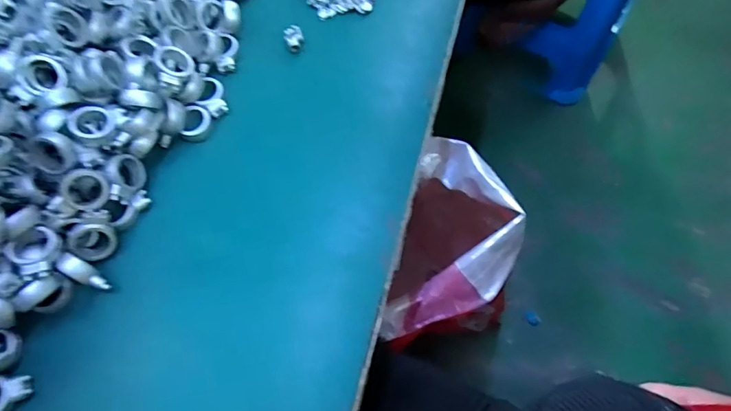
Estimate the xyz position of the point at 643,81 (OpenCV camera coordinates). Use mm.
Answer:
(777, -347, 1254)

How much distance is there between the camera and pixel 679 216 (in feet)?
3.579

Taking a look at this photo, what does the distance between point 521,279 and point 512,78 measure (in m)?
0.496

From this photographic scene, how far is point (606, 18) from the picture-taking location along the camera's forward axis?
1.041 m

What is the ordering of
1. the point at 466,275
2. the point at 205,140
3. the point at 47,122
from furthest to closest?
the point at 466,275 → the point at 205,140 → the point at 47,122

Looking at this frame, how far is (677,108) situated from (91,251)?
1397 millimetres

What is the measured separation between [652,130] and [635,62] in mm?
236

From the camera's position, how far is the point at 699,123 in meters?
1.180

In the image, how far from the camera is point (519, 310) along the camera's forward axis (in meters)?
0.996

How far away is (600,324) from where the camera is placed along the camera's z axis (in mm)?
1003

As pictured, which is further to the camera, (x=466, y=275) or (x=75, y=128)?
(x=466, y=275)

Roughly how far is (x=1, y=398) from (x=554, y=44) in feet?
3.879

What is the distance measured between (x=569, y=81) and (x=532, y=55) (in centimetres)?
11.6

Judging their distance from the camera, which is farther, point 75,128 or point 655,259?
point 655,259

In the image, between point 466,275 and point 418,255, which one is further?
point 418,255

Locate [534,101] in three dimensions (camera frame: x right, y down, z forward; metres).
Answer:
(0.431, -0.265, 1.142)

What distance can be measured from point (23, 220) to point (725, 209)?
1.351m

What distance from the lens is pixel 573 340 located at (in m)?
0.985

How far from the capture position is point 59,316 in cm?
28.2

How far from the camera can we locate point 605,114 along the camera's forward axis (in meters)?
1.189

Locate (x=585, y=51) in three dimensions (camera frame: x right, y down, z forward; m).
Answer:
(0.533, -0.373, 1.088)

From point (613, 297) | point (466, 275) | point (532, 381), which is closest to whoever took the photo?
point (466, 275)

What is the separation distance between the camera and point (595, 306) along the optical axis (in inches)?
40.13
